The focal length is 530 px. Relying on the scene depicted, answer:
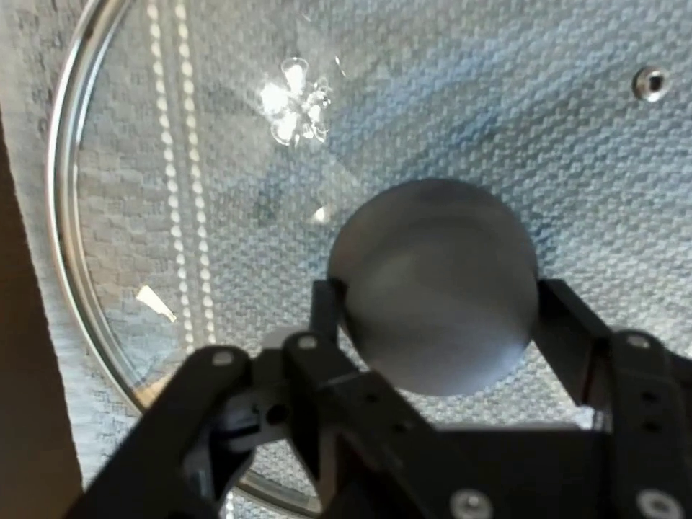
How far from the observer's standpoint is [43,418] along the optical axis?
0.229 meters

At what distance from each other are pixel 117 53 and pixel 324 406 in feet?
0.452

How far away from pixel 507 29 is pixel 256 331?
137 mm

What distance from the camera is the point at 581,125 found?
0.172 meters

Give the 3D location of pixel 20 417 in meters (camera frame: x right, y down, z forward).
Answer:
(-0.142, 0.069, 0.230)

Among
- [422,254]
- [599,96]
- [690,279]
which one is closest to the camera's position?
[422,254]

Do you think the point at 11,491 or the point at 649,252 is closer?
the point at 649,252

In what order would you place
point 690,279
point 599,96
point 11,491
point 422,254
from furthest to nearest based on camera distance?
point 11,491 → point 690,279 → point 599,96 → point 422,254

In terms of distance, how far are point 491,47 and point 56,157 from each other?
149 millimetres

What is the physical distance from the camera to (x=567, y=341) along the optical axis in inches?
5.81

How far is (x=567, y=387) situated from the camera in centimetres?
14.8

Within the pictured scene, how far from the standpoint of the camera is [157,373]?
216 millimetres

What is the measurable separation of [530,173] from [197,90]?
114 millimetres

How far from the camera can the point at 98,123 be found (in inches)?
7.04

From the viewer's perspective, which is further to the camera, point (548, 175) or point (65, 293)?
point (65, 293)

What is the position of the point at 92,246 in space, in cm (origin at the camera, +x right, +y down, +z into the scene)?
(-9.4, -0.5, 19.5)

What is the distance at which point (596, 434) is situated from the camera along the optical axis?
0.316ft

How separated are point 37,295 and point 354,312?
134 millimetres

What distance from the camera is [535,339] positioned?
0.559 feet

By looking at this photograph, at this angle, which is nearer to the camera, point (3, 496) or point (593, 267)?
point (593, 267)

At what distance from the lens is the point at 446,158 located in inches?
6.99

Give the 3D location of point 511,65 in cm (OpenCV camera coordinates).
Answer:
(5.2, -6.1, 16.6)

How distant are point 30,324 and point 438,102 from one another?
7.06 inches
